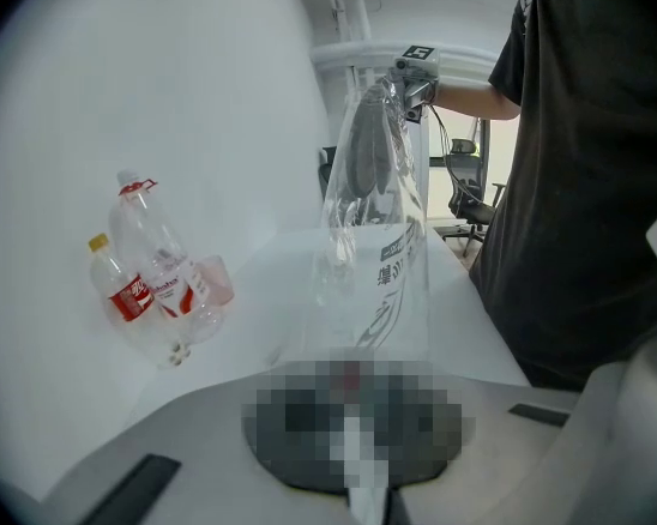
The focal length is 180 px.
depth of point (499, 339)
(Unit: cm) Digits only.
18

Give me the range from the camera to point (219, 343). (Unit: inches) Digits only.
12

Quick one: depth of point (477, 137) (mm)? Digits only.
1571

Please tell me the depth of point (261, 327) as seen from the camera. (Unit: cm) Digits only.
32

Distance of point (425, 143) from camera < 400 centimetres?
yes

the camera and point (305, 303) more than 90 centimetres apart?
no

